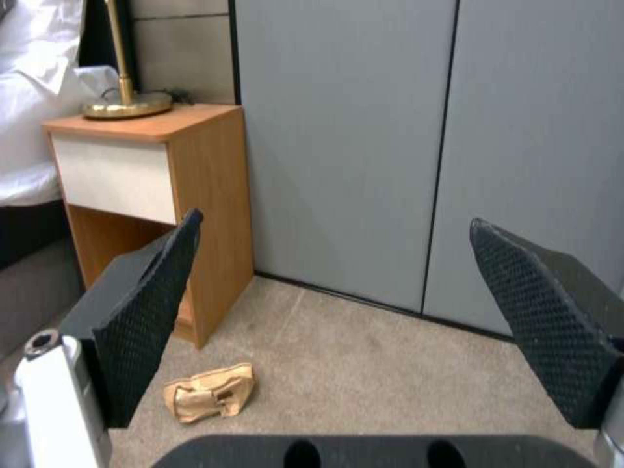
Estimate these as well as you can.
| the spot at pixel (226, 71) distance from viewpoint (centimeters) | 90.5 |
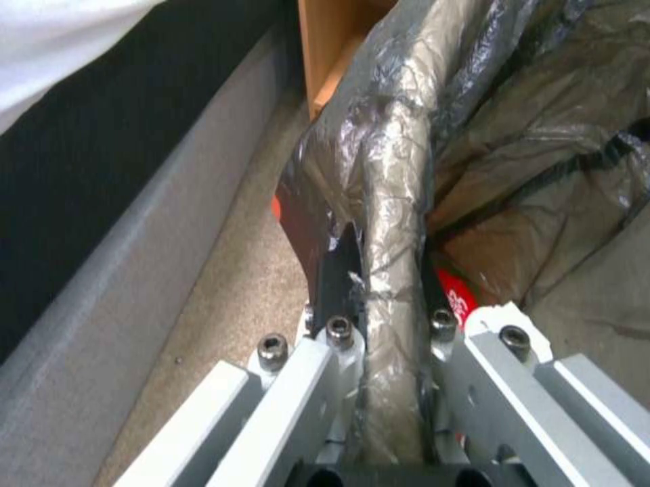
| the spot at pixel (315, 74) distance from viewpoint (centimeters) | 64.0 |
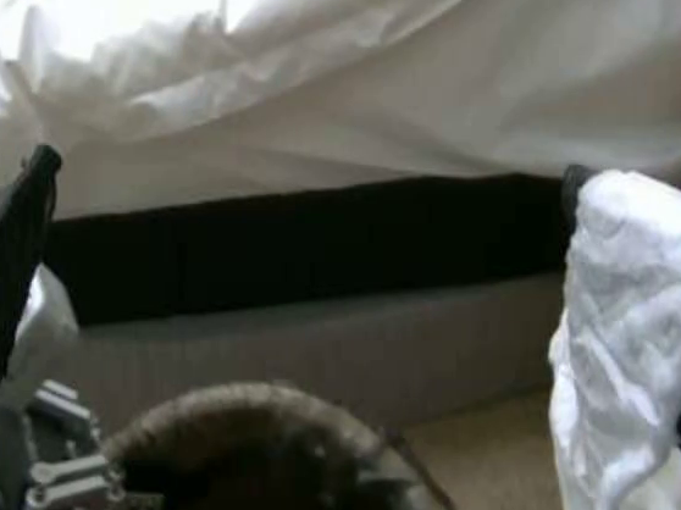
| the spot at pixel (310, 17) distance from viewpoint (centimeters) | 63.7 |
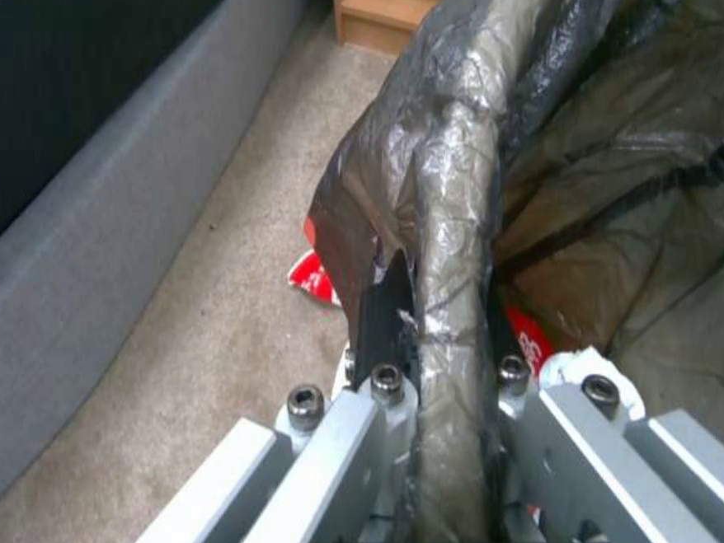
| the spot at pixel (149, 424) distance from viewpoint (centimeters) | 51.9 |
